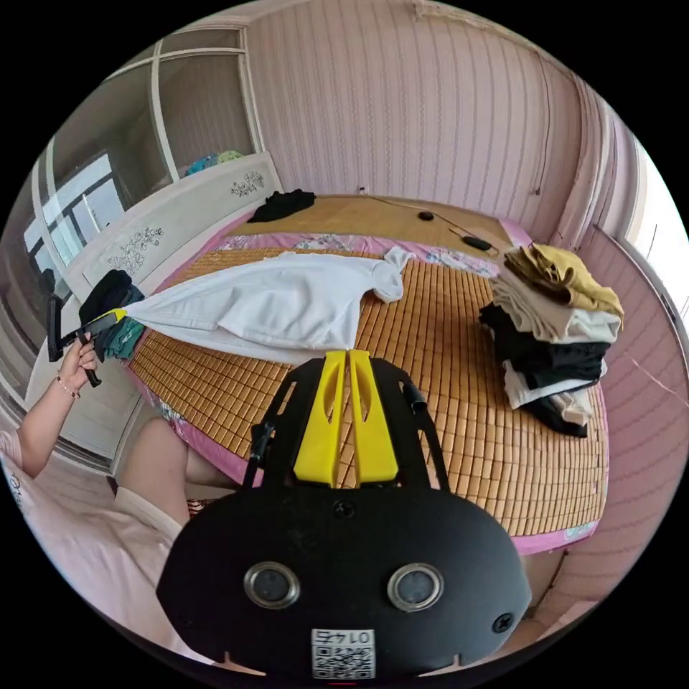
Camera-to-spot at <227, 217> range? Answer in millimeters. No need to be exact. Digits only. Answer: 1184
I'd like to know which is nearer the camera: the spot at <263, 214> or the spot at <423, 381>. Answer: spot at <423, 381>
Which of the spot at <484, 284> or the spot at <417, 251> is the shorter distance from the camera? Answer: spot at <484, 284>
I wonder if the spot at <380, 198> is further away from the camera than the spot at <223, 424>. Yes or no? Answer: yes
